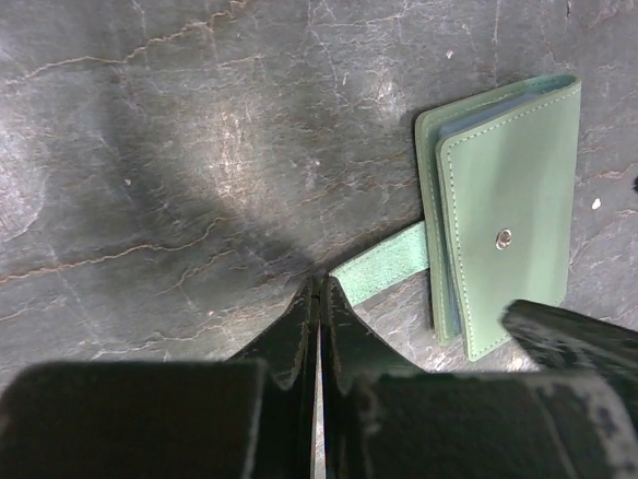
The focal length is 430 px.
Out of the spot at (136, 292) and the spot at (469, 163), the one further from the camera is the spot at (469, 163).
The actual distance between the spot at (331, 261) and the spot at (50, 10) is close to eleven centimetres.
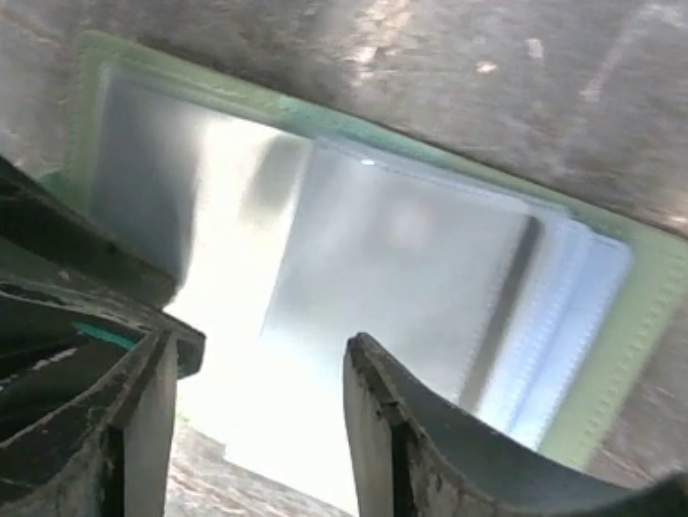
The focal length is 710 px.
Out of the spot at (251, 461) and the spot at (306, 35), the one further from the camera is the spot at (251, 461).
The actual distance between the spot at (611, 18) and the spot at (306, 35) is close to seven centimetres.
